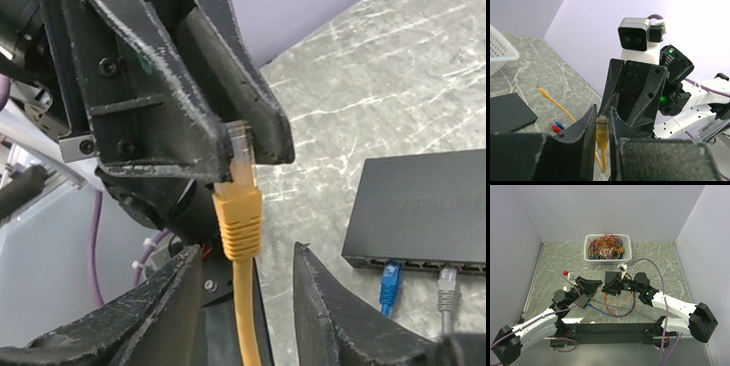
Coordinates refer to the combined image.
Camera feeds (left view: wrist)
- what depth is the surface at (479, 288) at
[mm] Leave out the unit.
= 326
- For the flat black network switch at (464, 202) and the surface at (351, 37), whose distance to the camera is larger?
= surface at (351, 37)
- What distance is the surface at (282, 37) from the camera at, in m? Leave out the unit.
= 0.701
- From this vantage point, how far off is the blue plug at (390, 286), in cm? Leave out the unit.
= 35.0
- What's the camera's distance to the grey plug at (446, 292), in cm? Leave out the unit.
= 32.8
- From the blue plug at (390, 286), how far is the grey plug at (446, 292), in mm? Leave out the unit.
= 41
